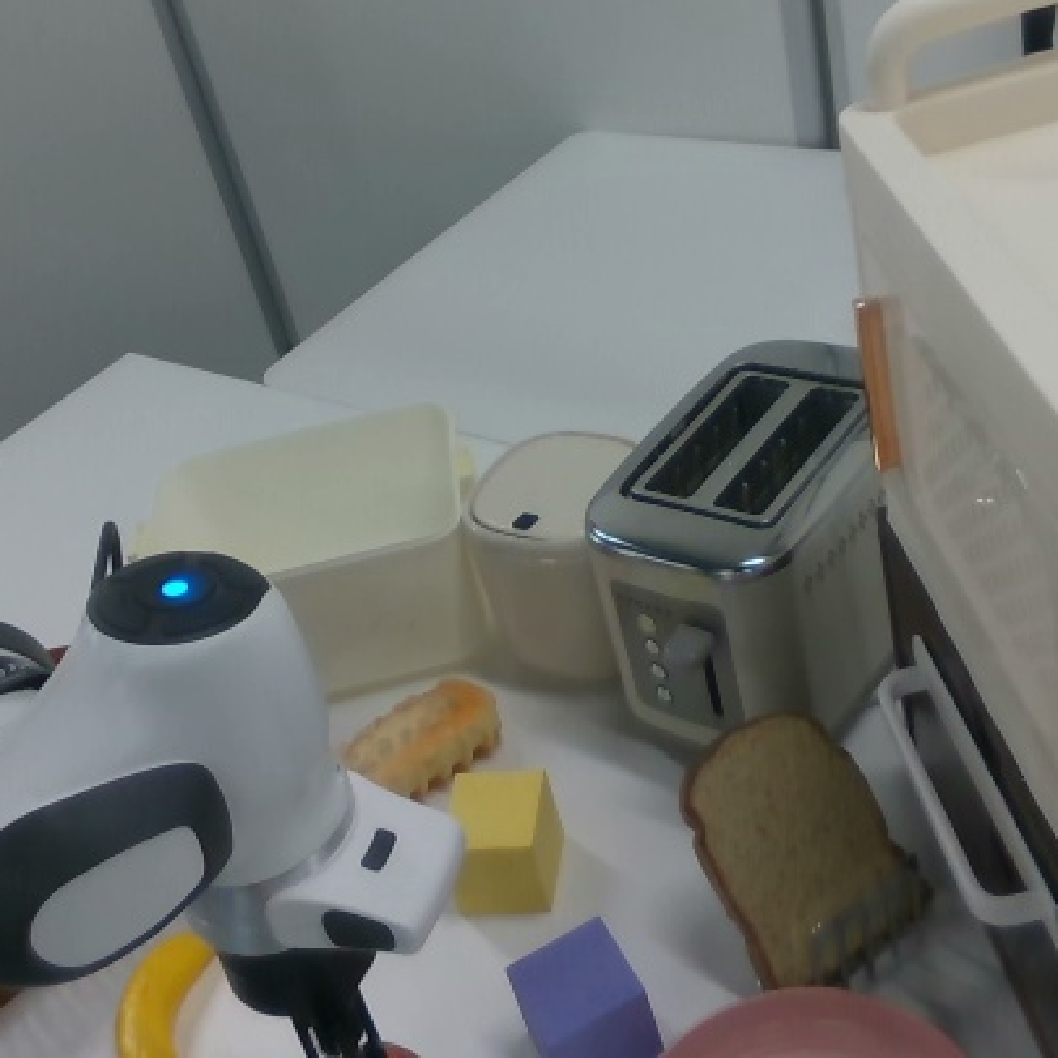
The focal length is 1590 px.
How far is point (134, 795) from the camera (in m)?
0.604
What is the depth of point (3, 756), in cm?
60.6
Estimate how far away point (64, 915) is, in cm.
59.1
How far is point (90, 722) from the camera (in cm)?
60.3
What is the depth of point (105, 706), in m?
0.604
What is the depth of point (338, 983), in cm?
73.0
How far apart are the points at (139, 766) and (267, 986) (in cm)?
16.9
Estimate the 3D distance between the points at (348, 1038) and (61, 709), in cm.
24.0
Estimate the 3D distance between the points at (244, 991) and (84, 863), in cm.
17.7
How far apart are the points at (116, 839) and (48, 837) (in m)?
0.025
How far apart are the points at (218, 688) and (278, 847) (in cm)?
9.3
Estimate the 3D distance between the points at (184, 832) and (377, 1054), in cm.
18.6
